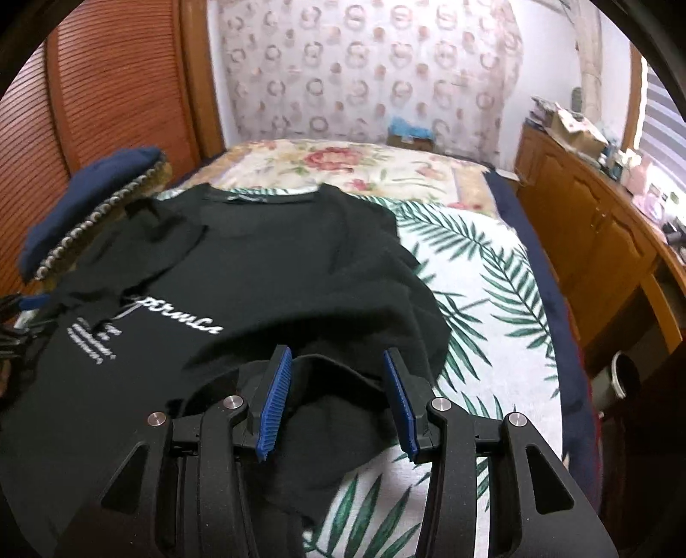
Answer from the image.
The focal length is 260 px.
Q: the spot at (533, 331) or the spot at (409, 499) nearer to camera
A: spot at (409, 499)
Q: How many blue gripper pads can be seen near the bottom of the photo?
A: Two blue pads
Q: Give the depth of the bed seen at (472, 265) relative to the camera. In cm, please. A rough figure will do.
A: 21
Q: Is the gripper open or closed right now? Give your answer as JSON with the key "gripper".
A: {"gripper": "open"}
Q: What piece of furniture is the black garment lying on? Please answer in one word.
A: Bed
